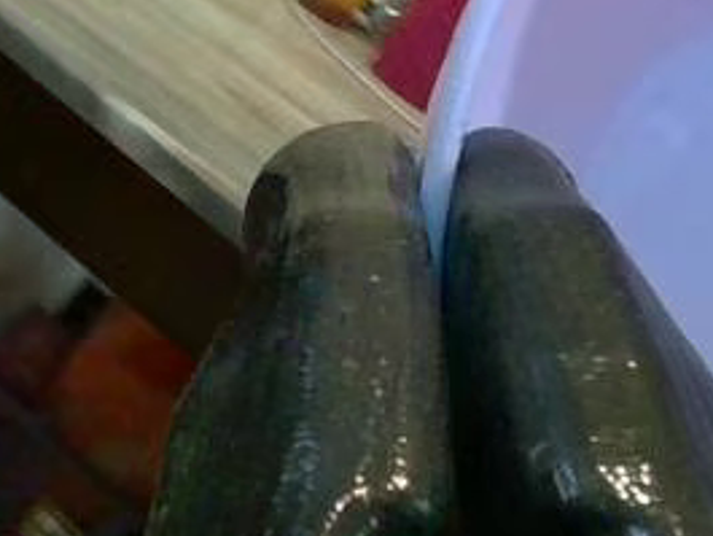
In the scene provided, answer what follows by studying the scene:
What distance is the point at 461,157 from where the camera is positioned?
8.7 centimetres

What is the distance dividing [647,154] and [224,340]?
7.2 centimetres

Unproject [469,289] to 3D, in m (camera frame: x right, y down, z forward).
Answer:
(0.007, 0.001, 0.074)

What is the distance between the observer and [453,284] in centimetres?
7.6

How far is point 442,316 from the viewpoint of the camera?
0.076 metres

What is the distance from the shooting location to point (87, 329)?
1102 millimetres

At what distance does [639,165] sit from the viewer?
12.5 cm

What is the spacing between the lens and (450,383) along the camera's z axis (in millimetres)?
72

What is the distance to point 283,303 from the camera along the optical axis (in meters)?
0.068

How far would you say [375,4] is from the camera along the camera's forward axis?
0.977m

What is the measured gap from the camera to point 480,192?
0.267 feet

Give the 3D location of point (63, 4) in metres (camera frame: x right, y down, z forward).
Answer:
(-0.152, -0.135, 0.541)

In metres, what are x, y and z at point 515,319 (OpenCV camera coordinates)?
(0.010, 0.003, 0.069)
